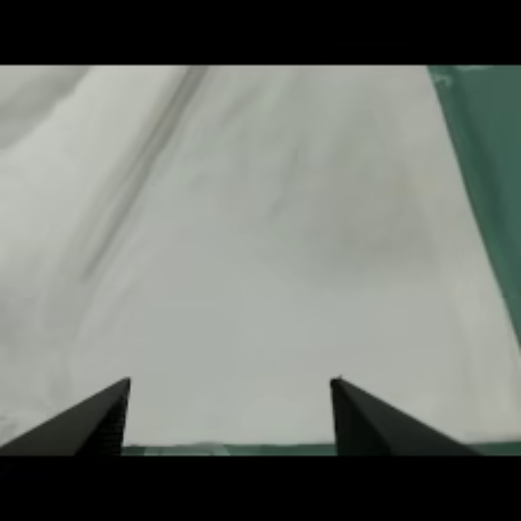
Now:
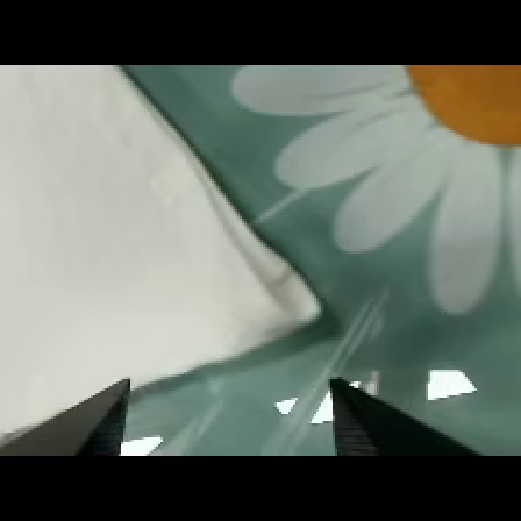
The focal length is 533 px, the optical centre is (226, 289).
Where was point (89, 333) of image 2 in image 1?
[274, 380]
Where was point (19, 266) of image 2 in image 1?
[241, 308]
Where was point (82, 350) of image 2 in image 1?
[256, 391]
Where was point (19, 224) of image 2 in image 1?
[266, 278]
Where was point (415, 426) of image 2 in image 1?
on the gripper
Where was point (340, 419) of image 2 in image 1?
on the gripper
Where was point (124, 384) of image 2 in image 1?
on the gripper
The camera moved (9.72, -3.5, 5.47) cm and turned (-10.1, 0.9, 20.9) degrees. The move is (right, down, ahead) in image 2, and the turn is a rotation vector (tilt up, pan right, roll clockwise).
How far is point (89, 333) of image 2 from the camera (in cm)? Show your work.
In image 1: (274, 380)
Lens distortion: small
With the camera's turn undone = (274, 380) rotated by (10.1, -0.9, -20.9) degrees = (277, 266)
Shift in x = 277 - 89 = 188 px
Pixels from centre = 277 - 226 = 51 px
Depth = (focal length × move right - pixels from centre × move ahead) / shift = (533 × 9.72 - 51 × 5.47) / 188 = (5180.76 - 278.97) / 188 = 4901.79 / 188 = 26.1 cm
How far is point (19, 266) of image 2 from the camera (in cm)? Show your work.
In image 1: (241, 308)
Lens distortion: small
With the camera's turn undone = (241, 308) rotated by (10.1, -0.9, -20.9) degrees = (222, 210)
Shift in x = 222 - 19 = 203 px
Pixels from centre = 222 - 226 = -4 px
Depth = (focal length × move right - pixels from centre × move ahead) / shift = (533 × 9.72 - (-4) × 5.47) / 203 = (5180.76 - (-21.88)) / 203 = 5202.64 / 203 = 25.6 cm
